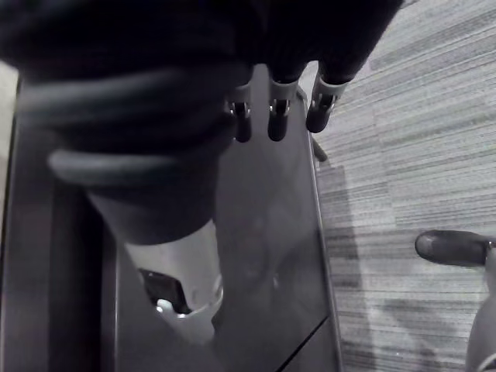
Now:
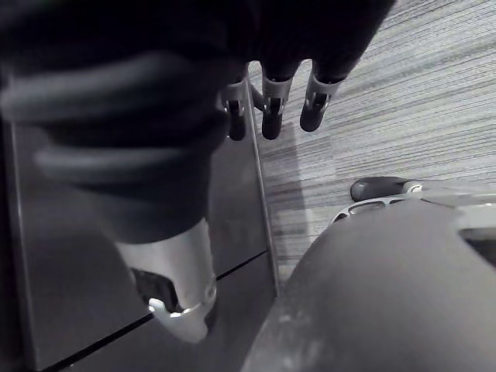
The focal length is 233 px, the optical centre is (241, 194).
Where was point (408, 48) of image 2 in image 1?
[478, 95]
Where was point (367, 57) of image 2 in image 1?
[429, 104]
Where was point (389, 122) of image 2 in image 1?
[459, 171]
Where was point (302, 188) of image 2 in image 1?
[355, 236]
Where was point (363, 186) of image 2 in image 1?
[430, 240]
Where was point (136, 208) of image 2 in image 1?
on the gripper
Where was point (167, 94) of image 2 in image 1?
on the gripper
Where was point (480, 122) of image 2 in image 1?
out of view
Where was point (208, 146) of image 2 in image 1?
on the gripper
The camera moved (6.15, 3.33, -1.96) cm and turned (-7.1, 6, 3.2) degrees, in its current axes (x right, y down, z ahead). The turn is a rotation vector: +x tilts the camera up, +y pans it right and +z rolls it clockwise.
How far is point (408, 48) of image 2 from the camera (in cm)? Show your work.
In image 1: (478, 95)
Lens distortion: too large to triangulate
Depth ≈ 53.9 cm
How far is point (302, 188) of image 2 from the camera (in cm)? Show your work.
In image 1: (355, 236)
Lens distortion: small
Without the rotation = (355, 236) rotated by (7.1, -6, -3.2) degrees = (326, 200)
Shift in x = 326 − 302 = 24 px
Pixels from centre = 326 − 241 = 85 px
Depth = (focal length × move right − pixels from centre × move ahead) / shift = (233 × 6.15 − 85 × (-1.96)) / 24 = (1432.95 − (-166.6)) / 24 = 1599.55 / 24 = 66.6 cm
